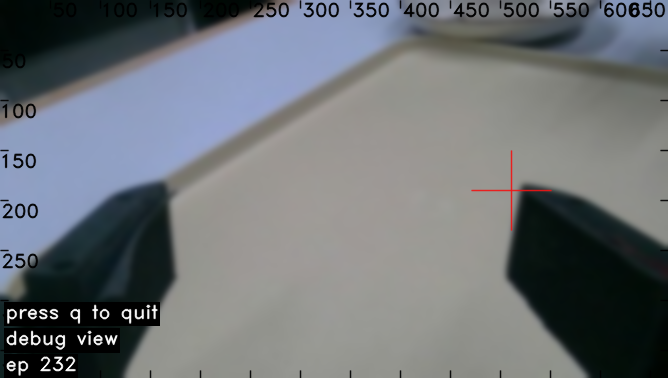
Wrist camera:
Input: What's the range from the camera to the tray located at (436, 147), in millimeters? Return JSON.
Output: {"value_mm": 287}
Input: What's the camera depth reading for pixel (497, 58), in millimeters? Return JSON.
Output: {"value_mm": 373}
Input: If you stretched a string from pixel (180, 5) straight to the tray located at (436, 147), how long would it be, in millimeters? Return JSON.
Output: {"value_mm": 1718}
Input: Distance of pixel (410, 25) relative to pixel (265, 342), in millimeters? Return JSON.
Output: {"value_mm": 398}
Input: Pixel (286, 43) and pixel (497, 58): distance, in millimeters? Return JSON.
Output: {"value_mm": 216}
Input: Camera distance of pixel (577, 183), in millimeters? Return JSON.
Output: {"value_mm": 250}
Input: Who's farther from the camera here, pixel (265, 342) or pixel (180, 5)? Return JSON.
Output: {"value": "pixel (180, 5)"}
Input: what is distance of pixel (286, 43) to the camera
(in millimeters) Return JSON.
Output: {"value_mm": 472}
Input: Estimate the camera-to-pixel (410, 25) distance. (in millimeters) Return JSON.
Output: {"value_mm": 480}
